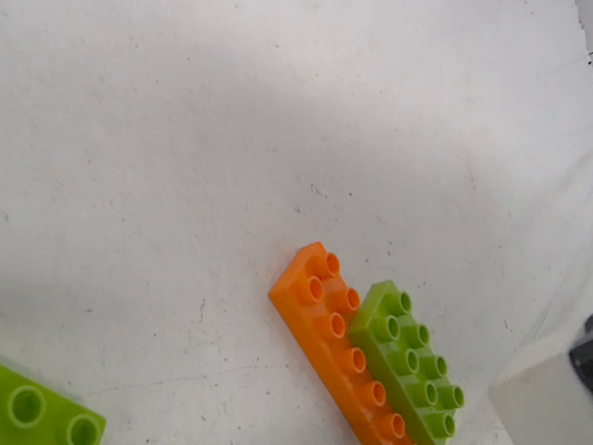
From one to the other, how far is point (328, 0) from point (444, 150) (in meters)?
0.12

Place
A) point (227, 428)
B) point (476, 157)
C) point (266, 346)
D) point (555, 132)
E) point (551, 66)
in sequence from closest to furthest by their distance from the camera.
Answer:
point (227, 428) → point (266, 346) → point (476, 157) → point (555, 132) → point (551, 66)

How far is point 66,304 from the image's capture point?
16.0 cm

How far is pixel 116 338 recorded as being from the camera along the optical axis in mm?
170

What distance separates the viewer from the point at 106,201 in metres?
0.18

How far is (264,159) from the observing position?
25.0 centimetres

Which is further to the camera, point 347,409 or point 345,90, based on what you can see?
point 345,90

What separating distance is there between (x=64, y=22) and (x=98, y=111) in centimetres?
2.8

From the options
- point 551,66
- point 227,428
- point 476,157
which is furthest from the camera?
point 551,66

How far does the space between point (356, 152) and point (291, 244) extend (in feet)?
0.26

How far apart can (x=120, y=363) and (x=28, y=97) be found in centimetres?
7.7

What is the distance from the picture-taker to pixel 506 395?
0.15m

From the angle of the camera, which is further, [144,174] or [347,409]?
[347,409]

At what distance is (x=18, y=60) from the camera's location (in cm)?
17.0

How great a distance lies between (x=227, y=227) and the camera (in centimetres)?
22.1

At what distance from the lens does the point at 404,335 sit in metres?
0.26

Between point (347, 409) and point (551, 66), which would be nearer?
point (347, 409)

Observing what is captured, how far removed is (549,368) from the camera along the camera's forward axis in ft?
0.46

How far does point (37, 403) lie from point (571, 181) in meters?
0.55

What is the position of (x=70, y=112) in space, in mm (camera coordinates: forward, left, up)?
(180, 69, 31)

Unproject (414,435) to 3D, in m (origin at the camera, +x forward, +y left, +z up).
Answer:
(0.254, -0.046, -0.083)

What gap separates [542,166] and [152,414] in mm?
446

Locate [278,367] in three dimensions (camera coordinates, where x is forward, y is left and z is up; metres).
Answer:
(0.221, 0.008, -0.050)
